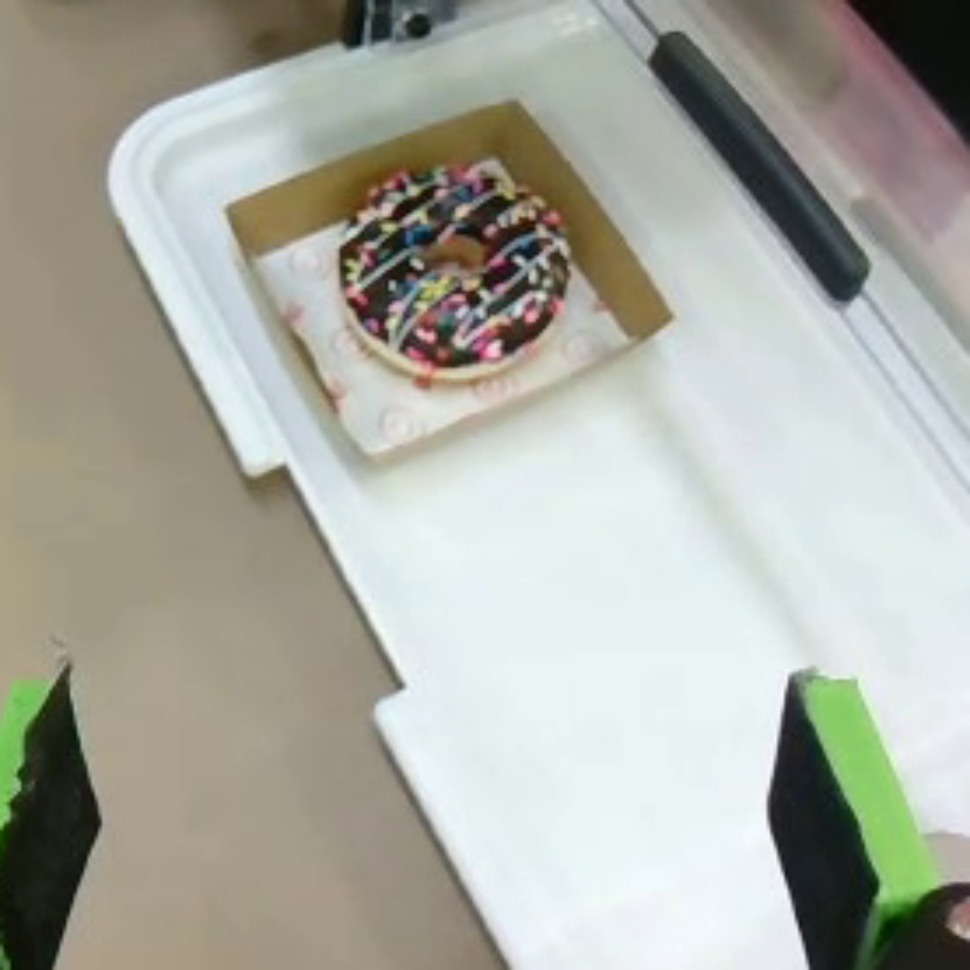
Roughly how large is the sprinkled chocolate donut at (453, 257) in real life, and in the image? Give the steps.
Actual size ≈ 9.1 cm
Opposite edges: (341, 273), (569, 273)
Size in pixels = 569 − 341 = 228 px
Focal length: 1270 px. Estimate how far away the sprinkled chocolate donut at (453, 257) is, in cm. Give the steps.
Depth = focal length × actual size ÷ size in pixels = 1270 × 9.1 ÷ 228 = 50.7 cm
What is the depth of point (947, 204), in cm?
34.2
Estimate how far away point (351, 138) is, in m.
0.561
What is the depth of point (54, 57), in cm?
59.5
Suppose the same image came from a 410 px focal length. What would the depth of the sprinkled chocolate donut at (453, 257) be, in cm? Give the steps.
Depth = focal length × actual size ÷ size in pixels = 410 × 9.1 ÷ 228 = 16.4 cm
